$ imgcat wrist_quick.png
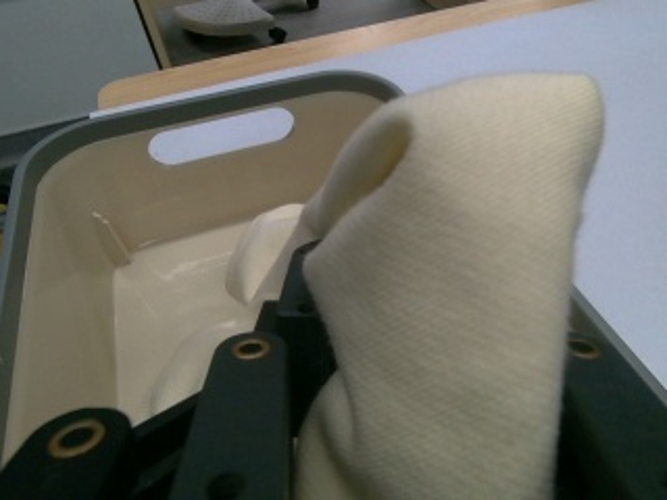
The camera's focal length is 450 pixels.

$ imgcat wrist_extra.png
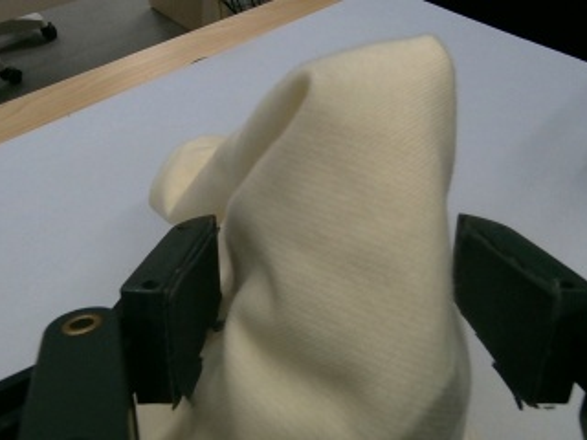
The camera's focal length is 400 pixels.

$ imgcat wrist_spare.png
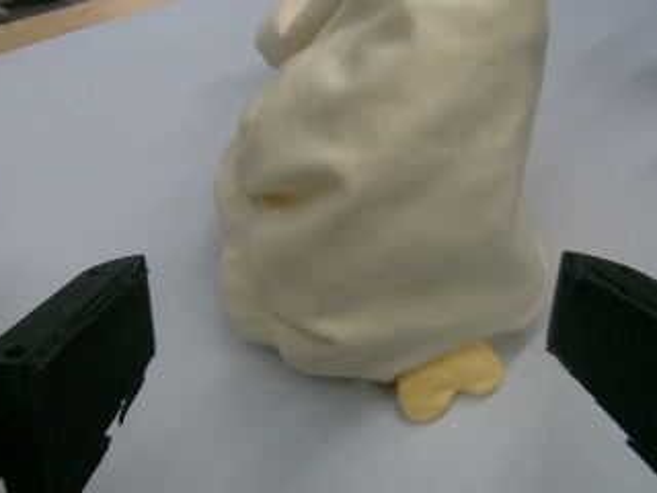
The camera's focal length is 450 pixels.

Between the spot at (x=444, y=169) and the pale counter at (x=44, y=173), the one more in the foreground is the spot at (x=444, y=169).
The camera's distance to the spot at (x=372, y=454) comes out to 0.170m.
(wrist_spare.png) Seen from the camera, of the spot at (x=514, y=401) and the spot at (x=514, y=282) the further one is the spot at (x=514, y=401).
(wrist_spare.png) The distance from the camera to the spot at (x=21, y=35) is 0.375m.
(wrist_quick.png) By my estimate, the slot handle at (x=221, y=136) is 0.375m from the camera.
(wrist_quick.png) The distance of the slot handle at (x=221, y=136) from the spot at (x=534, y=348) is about 0.353m.
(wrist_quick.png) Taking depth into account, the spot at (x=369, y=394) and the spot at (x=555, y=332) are 0.027m apart.
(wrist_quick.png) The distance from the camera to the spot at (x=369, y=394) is 0.066m.
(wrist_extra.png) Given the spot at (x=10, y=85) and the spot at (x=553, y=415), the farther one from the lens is the spot at (x=10, y=85).
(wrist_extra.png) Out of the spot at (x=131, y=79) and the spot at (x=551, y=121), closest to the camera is the spot at (x=551, y=121).
